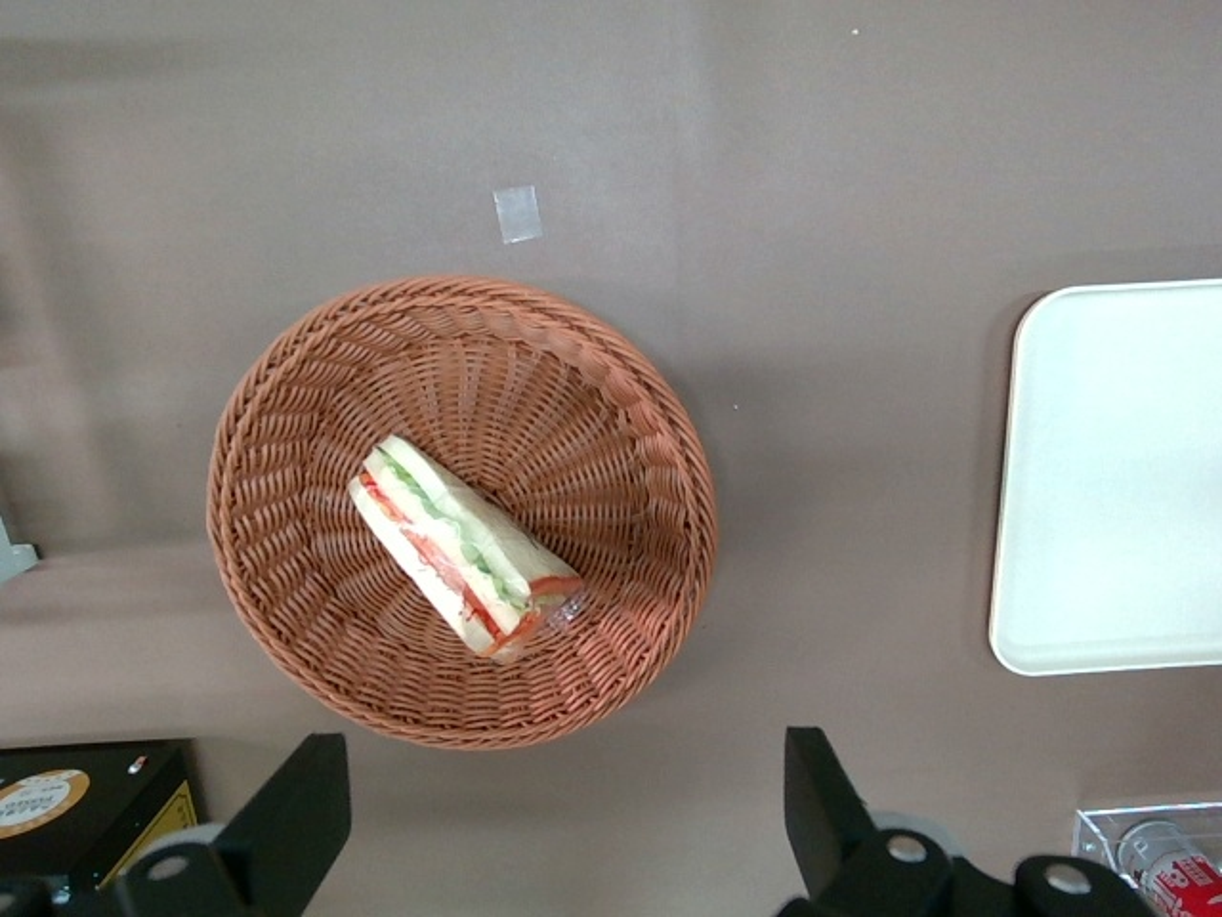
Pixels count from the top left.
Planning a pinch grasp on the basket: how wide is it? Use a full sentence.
Measured across, the basket comes to 11.6 inches.

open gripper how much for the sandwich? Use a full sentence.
Edge to edge, the sandwich spans 2.5 inches.

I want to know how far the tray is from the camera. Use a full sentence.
From the look of it, the tray is 19.1 inches from the camera.

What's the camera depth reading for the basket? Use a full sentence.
The camera is separated from the basket by 17.2 inches.

